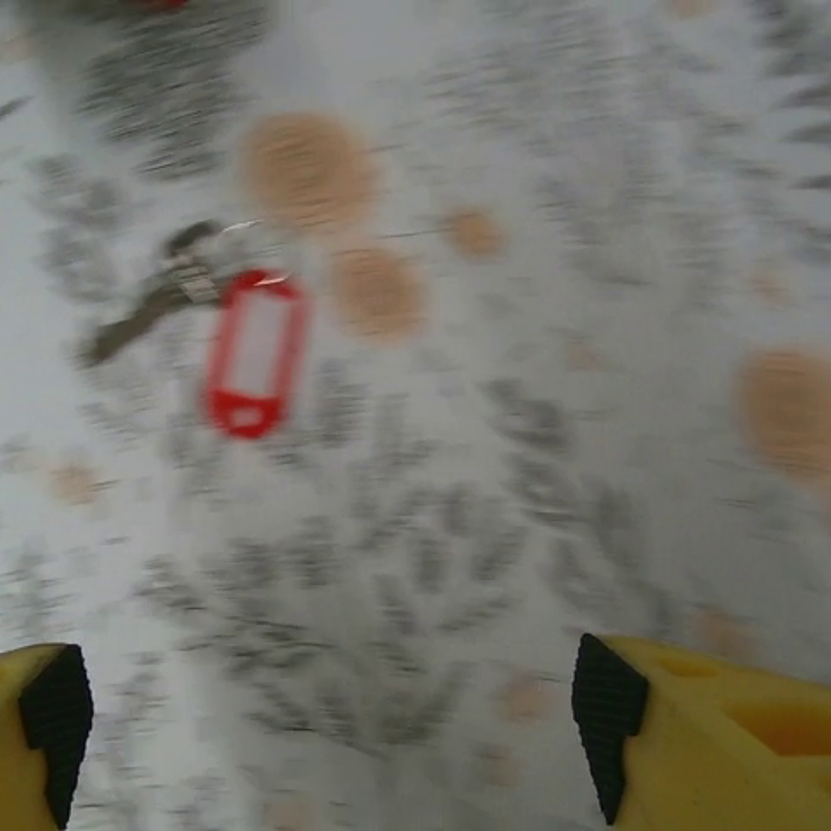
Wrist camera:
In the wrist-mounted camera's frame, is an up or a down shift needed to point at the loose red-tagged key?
Up, in its own frame.

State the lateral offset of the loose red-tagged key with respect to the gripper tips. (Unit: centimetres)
Roughly 1.9 cm left.

